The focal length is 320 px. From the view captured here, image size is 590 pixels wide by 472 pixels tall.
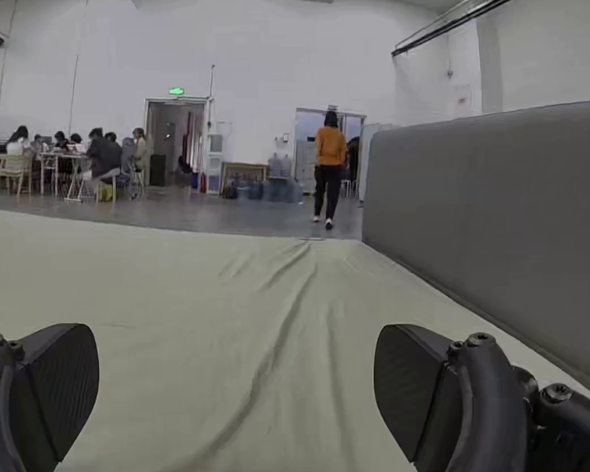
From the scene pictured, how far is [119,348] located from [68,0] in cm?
908.1

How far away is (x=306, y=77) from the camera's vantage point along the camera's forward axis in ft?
22.172

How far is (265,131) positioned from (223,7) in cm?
318.0

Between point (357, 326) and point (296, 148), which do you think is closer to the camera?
point (357, 326)

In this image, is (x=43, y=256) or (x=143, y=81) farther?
(x=143, y=81)

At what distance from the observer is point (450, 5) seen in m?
6.384

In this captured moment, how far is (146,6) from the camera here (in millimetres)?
5559

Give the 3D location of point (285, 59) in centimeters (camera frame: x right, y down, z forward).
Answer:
(-9.3, -398.9, 656.9)

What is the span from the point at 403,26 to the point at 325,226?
613.5cm

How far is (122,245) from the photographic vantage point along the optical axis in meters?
1.046

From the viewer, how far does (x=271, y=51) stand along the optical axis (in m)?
6.455

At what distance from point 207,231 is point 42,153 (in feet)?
11.494

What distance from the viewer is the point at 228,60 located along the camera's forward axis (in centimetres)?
632.3

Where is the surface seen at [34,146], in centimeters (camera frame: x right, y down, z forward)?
(-454.7, -143.5, 418.8)

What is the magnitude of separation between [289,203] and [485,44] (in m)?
6.141

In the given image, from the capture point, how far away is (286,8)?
625.6 centimetres

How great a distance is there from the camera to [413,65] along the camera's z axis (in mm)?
7164

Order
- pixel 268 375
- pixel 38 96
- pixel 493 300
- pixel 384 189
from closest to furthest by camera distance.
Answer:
pixel 268 375
pixel 493 300
pixel 384 189
pixel 38 96

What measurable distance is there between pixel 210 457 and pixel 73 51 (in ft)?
27.944

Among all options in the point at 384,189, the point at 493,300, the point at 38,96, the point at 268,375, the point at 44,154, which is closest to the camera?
the point at 268,375

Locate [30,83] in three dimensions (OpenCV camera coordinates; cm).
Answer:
(-640.3, -356.9, 532.6)

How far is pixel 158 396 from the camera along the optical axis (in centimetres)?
40.6
